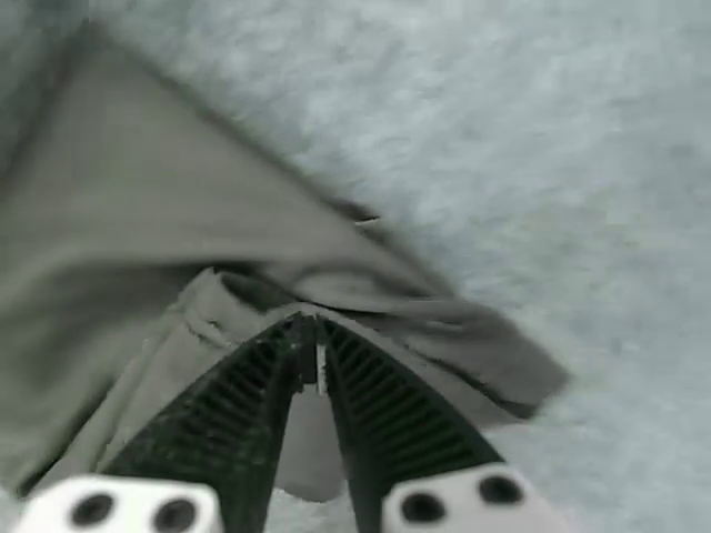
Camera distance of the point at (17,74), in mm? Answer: 161 millimetres
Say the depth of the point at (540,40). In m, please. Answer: 0.167 metres
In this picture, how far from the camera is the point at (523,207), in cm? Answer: 18.5 centimetres
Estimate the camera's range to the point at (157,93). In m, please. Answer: 0.164 metres
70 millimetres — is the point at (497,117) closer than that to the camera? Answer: no
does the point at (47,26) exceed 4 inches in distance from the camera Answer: yes
